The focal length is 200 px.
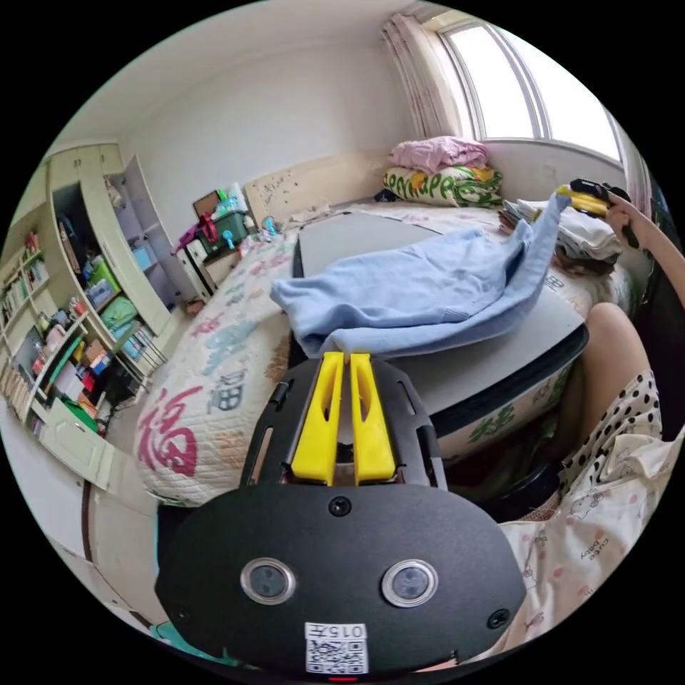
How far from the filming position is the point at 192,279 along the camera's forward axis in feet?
8.266

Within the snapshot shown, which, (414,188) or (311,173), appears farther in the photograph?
(311,173)

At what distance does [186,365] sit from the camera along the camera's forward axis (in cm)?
57.6

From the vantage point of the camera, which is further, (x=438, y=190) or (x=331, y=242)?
(x=438, y=190)

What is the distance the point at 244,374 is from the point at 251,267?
1162mm

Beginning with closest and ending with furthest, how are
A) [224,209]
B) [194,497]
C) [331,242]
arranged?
[194,497], [331,242], [224,209]

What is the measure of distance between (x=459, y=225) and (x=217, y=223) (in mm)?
3059

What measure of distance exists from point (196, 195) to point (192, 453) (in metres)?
3.879

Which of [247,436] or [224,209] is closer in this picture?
[247,436]

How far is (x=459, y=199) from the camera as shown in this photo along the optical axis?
4.801 feet

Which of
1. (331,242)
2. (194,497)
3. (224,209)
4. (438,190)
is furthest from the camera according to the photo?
(224,209)

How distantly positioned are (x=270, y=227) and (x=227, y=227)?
76.4 centimetres

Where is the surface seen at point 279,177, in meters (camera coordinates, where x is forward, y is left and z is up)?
(2.306, 0.993, 2.644)

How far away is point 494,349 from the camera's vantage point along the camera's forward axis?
0.314 metres

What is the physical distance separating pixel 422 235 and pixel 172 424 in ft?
3.880

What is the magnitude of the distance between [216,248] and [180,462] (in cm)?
319.9

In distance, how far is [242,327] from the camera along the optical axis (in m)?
0.677

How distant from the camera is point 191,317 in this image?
9.472 feet

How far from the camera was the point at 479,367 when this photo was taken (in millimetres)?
302

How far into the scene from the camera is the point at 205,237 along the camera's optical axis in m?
2.323

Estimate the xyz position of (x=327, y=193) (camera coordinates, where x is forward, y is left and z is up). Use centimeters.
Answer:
(255.6, 25.0, 241.6)

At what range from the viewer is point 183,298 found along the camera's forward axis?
10.339 ft

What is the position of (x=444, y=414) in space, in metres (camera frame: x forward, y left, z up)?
(0.280, -0.156, -0.101)
